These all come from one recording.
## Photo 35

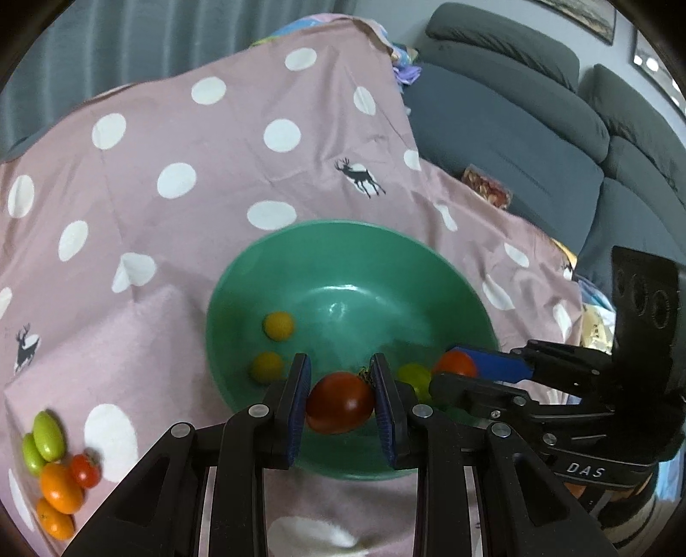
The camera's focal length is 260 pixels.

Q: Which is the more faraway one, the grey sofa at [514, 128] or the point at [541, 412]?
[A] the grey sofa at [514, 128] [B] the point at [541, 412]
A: A
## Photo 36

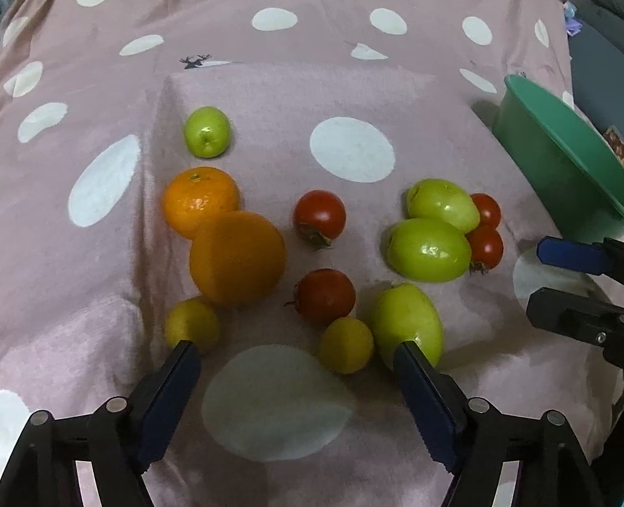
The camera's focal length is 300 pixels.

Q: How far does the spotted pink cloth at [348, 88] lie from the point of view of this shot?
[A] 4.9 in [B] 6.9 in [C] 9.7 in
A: C
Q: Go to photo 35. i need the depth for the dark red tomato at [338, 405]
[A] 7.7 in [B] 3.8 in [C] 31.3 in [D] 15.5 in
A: B
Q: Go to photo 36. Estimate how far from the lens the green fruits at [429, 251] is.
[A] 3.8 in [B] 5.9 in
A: B
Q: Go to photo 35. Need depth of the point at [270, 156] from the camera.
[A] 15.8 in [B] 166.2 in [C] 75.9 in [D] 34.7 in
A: A
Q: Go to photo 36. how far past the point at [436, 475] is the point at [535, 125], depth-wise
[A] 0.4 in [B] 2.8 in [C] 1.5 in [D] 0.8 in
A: B
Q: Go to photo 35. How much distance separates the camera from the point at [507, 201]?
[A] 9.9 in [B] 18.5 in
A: B
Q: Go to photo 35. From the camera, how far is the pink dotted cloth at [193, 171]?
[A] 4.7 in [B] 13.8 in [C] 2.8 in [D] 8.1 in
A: B
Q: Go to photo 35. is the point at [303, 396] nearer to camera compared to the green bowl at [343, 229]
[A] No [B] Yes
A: B
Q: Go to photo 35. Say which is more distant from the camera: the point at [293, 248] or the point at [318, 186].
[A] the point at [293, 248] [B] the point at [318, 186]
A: B
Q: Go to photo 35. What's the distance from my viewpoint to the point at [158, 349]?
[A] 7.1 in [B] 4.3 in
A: A
